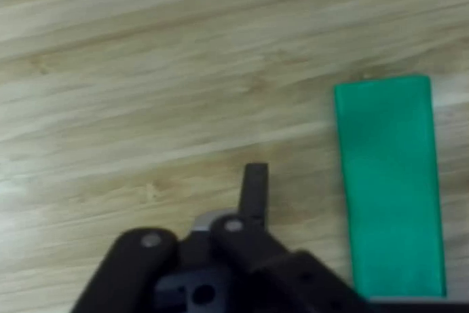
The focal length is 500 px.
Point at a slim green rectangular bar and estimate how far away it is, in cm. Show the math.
Position in the image: (391, 189)
Edge pixels: (344, 193), (438, 186)
Span in the image = sqrt((438 - 344)**2 + (193 - 186)**2) = 94 px
Actual span ~ 2.8 cm
Depth = focal length * actual span / span in the image = 500 * 2.8 / 94 = 14.9 cm
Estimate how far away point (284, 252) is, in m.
0.105
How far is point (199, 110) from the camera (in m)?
0.169
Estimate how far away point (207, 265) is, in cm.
11.3
